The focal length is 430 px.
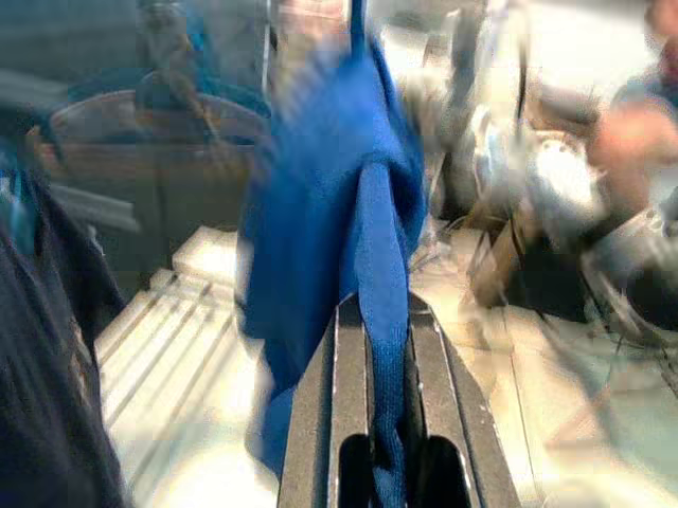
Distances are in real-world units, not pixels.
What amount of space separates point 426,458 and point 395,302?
1.12 inches

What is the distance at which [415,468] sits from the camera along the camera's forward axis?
0.224 feet

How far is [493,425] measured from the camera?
66 mm

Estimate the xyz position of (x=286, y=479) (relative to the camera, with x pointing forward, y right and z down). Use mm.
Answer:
(60, -8, 33)

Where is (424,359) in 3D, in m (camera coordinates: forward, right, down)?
(0.074, 0.015, 0.019)

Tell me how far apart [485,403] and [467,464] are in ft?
0.035

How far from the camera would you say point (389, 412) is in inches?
2.91

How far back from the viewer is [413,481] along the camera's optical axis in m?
0.069

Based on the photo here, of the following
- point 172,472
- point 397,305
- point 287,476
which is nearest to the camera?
point 287,476

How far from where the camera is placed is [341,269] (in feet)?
0.383

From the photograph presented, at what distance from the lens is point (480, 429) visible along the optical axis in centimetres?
6.6

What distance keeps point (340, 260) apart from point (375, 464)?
59mm

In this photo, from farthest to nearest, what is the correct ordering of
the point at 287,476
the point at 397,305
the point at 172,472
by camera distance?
the point at 172,472 → the point at 397,305 → the point at 287,476

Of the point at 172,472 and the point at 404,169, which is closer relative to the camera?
the point at 404,169

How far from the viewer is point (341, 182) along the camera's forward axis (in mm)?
120

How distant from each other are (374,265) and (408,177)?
1.61 inches

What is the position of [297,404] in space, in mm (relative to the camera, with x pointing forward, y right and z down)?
(70, -7, 25)

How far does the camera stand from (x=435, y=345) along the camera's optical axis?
0.251ft

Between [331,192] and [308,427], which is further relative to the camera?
[331,192]

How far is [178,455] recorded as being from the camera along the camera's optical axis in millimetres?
878

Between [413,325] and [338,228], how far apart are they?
0.153 feet
